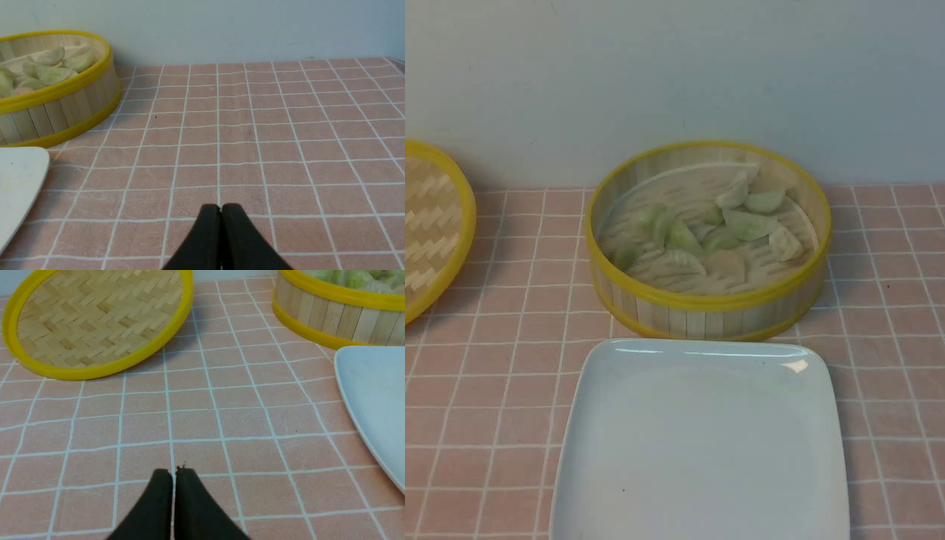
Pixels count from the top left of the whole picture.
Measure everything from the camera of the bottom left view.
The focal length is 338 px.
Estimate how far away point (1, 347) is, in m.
0.45
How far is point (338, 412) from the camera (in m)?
0.33
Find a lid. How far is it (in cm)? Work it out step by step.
Position in the image: (98, 322)
Opposite edges: (2, 325), (182, 325)
Size in pixels = 182 - 2 = 180 px
Actual size ~ 23.3 cm
Distance = focal length * actual size / size in pixels = 338 * 23.3 / 180 = 43.8 cm
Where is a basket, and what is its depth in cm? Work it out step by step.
Position in the image: (330, 316)
Opposite edges: (332, 348), (346, 288)
Size in pixels = sqrt((346 - 332)**2 + (348 - 288)**2) = 62 px
Actual size ~ 7.2 cm
Distance = focal length * actual size / size in pixels = 338 * 7.2 / 62 = 39.3 cm
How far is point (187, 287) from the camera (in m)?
0.42
